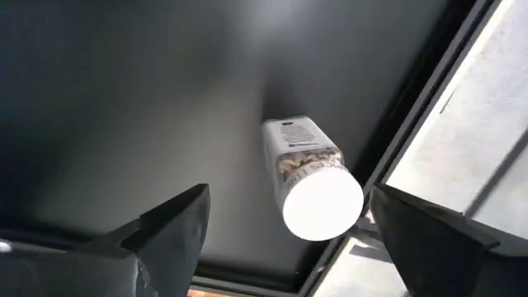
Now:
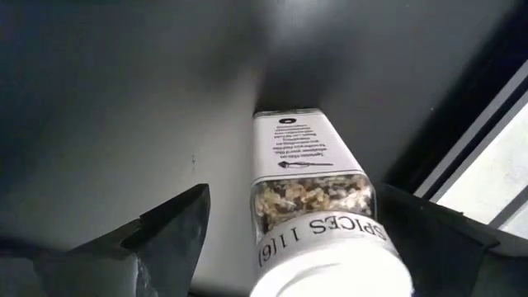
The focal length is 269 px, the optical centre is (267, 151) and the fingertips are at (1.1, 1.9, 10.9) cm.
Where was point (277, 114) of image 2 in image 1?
[279, 120]
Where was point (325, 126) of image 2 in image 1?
[311, 124]
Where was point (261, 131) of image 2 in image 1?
[272, 130]
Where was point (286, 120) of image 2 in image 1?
[286, 123]
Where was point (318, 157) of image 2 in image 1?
[310, 141]
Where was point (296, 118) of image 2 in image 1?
[292, 121]
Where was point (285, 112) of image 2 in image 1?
[284, 119]
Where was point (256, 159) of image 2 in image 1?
[271, 143]
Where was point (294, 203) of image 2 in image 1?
[300, 163]
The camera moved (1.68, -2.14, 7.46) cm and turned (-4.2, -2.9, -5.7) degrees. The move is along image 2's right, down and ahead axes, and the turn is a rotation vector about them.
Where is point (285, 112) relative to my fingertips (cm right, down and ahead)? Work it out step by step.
In image 1: (284, 119)
Lens distortion: small, but the point shifts too little to triangulate reliably
Depth ~ 15.1 cm
Right of the camera = (x - centre x) * depth / focal length = (285 - 267) * 15.1 / 269 = 1.0 cm
Down from the camera = (y - centre y) * depth / focal length = (112 - 151) * 15.1 / 269 = -2.2 cm
From the fingertips = (right, down, depth) - fingertips = (1.0, -2.2, 15.1) - (1.1, 1.9, 10.9) = (-0.1, -4.1, 4.2) cm
Between the fingers? no
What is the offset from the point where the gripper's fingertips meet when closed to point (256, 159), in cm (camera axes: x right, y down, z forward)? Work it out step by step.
In image 1: (271, 143)
Lens distortion: small
Without the rotation = (271, 143) rotated by (4.2, 2.9, 5.7) degrees = (286, 124)
Shift in y = 124 - 159 = -35 px
Pixels from centre = 124 - 151 = -27 px
Depth = (focal length * move down - pixels from centre * move ahead) / shift = (269 * (-2.14) - (-27) * 7.46) / (-35) = (-575.66 - (-201.42)) / (-35) = -374.24 / (-35) = 10.7 cm
Right of the camera = (x - centre x) * depth / focal length = (256 - 267) * 10.7 / 269 = -0.4 cm
Down from the camera = (y - centre y) * depth / focal length = (159 - 151) * 10.7 / 269 = 0.3 cm
From the fingertips = (right, down, depth) - fingertips = (-0.4, 0.3, 10.7) - (1.1, 1.9, 10.9) = (-1.5, -1.6, -0.2) cm
Between the fingers? maybe
